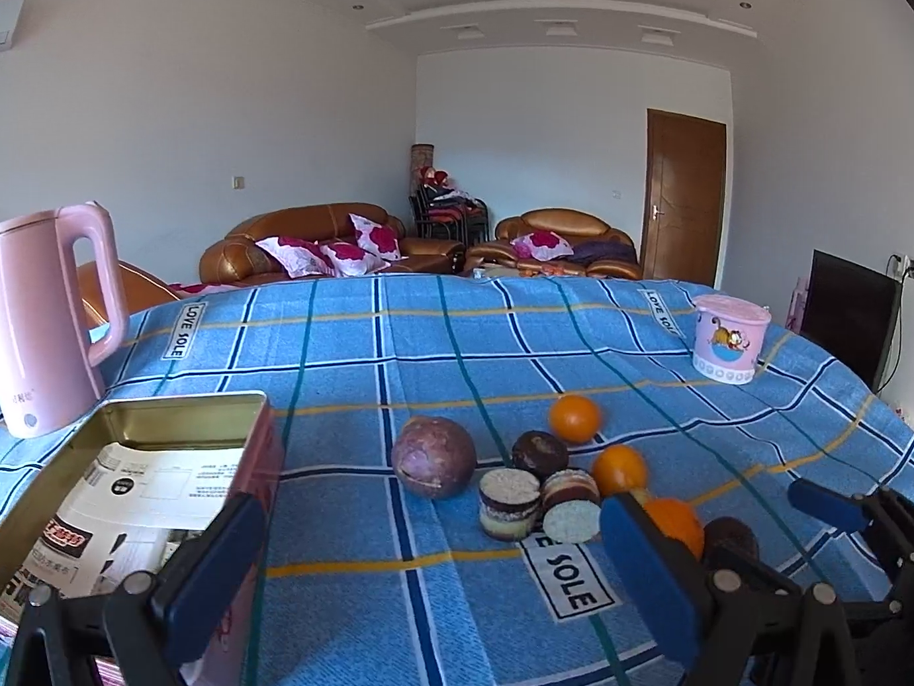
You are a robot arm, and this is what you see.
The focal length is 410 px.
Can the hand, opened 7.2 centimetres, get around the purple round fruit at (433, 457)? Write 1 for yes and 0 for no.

1

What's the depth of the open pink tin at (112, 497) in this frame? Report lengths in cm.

Around 20.4 centimetres.

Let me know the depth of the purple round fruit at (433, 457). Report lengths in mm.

Maybe 214 millimetres.

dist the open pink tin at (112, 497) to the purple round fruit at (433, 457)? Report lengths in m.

I'd say 0.221 metres.

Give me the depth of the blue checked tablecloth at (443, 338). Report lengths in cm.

Around 42.6 centimetres.

